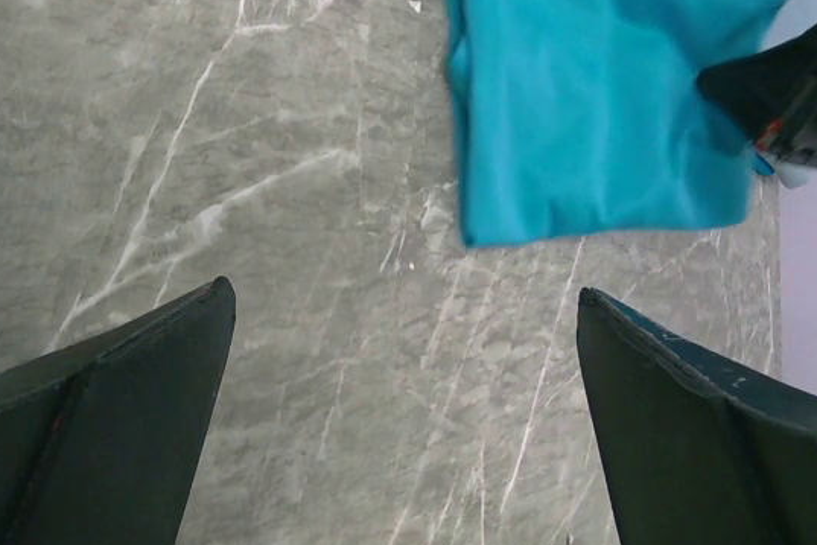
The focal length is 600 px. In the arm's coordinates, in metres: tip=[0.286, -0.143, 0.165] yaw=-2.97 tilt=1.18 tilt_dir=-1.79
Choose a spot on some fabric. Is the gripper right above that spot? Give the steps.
Fabric: at (589, 22)
Going straight down, the gripper lands at: (182, 303)
Gap right in the image ≈ 0.234 m
Gap up in the image ≈ 0.192 m
Image right, in the arm's axes = (cos(yaw), sin(yaw)) = (cos(-2.97), sin(-2.97)) = (-0.985, -0.171)
Image up, in the arm's axes = (-sin(yaw), cos(yaw)) = (0.171, -0.985)
Move = gap right * image right + gap up * image up = 0.234 * (-0.985, -0.171) + 0.192 * (0.171, -0.985) = (-0.198, -0.229) m
New position = tip + move = (0.286, -0.143) + (-0.198, -0.229) = (0.088, -0.372) m
Distance to move = sqrt((-0.198)^2 + (-0.229)^2) = 0.303 m
Lined up (within 0.02 m)? 0.303 >= 0.02, so no
